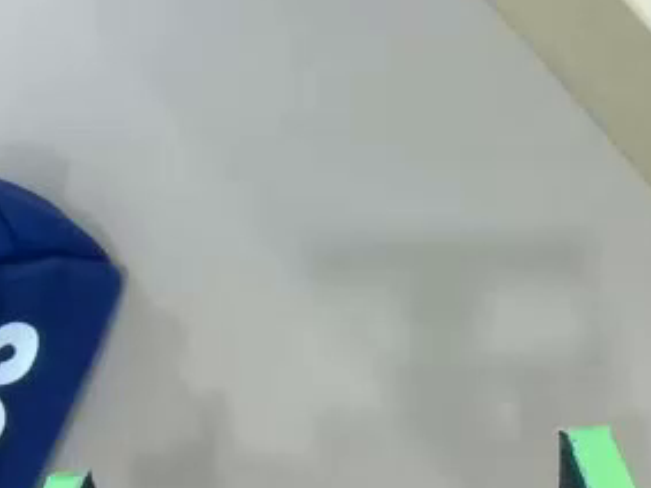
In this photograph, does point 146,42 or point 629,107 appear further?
point 146,42

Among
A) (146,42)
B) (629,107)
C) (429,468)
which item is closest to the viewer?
(629,107)

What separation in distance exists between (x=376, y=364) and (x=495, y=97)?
8.9 cm

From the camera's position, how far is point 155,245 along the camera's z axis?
0.856 ft

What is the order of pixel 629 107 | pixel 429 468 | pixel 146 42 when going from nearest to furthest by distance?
pixel 629 107 → pixel 429 468 → pixel 146 42

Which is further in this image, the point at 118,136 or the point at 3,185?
the point at 118,136

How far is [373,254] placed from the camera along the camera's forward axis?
250mm

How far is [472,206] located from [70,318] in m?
0.124

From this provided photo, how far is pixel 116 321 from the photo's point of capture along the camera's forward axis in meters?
0.260

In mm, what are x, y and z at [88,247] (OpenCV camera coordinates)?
(-70, 1, 241)

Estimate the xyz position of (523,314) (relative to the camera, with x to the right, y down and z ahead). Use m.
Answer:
(0.059, 0.021, 0.243)

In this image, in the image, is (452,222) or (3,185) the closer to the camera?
(3,185)

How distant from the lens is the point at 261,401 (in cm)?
25.1

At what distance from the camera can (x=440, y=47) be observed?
0.830ft

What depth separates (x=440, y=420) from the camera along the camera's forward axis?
0.798 feet

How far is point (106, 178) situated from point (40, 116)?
0.035 m

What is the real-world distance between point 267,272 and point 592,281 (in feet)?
0.322

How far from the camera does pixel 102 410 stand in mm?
258

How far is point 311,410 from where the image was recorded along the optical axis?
0.817 feet

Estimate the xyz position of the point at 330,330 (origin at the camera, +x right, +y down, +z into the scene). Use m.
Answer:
(0.001, 0.026, 0.250)

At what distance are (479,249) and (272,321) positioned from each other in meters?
0.066

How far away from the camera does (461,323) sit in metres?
0.245

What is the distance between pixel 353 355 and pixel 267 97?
0.277ft
